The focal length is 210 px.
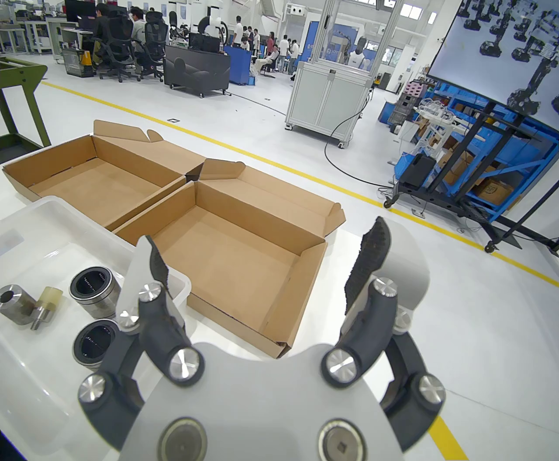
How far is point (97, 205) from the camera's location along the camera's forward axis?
452 millimetres

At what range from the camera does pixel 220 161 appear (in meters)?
0.555

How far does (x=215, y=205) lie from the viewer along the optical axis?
49.1 cm

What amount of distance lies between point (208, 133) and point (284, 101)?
285.9 centimetres

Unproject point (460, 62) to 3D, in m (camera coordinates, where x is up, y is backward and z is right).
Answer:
(1.099, -1.303, 1.293)

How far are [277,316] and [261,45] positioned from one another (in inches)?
295.66

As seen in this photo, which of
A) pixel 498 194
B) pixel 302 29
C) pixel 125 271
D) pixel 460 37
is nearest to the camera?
pixel 125 271

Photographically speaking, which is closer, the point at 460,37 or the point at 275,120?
the point at 460,37

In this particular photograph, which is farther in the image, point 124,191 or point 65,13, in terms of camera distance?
point 65,13

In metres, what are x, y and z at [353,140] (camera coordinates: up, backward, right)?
(1.281, -3.262, 1.266)

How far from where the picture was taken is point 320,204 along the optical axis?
2.088 feet

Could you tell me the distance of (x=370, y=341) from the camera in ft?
0.216

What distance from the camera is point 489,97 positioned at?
1277 mm

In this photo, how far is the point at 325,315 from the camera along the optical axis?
371 millimetres

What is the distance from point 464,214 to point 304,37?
6815 millimetres

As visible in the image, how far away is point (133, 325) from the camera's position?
2.98 inches

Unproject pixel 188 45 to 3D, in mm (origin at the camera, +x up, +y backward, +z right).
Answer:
(2833, -3210, -1356)

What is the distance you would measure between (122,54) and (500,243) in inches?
234.14

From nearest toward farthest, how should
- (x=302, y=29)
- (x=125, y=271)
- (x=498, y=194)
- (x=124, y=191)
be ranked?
(x=125, y=271)
(x=124, y=191)
(x=498, y=194)
(x=302, y=29)

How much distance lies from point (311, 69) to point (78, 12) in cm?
381.1

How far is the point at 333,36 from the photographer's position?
2.567 meters

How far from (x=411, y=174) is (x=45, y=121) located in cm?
354.1

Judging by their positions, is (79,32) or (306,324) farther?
(79,32)
